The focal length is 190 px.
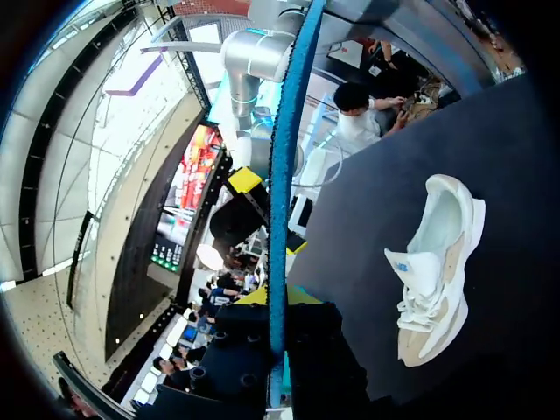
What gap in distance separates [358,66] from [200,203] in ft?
20.03

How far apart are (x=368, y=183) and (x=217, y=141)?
658.4 cm

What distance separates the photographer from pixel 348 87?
3.265 feet

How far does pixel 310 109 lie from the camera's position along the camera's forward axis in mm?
3377

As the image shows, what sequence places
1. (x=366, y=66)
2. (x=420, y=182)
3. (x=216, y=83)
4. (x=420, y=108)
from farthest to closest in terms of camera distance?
(x=216, y=83) > (x=366, y=66) > (x=420, y=108) > (x=420, y=182)

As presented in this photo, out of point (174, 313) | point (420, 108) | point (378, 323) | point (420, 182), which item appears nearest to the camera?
point (378, 323)

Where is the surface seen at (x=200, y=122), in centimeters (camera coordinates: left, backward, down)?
(281.6, -569.4, -333.4)

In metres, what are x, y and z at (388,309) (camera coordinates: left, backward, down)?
(-0.228, -0.299, 0.198)

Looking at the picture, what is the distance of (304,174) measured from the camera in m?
1.68

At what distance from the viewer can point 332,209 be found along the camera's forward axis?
2.650 ft

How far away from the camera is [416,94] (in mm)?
1185

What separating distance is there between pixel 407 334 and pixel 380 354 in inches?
5.46

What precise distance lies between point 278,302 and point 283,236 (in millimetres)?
28

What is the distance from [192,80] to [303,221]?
5010 millimetres

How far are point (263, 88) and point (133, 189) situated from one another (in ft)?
17.14

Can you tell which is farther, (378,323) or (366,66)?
(366,66)

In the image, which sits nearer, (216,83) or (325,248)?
(325,248)

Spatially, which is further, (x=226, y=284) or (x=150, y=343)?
(x=150, y=343)

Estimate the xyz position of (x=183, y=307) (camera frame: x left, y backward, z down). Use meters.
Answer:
(3.665, -5.789, 3.597)

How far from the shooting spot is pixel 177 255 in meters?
5.87

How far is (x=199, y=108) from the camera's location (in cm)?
541.6

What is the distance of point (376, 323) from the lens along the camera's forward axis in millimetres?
308

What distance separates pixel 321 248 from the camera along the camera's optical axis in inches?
30.15
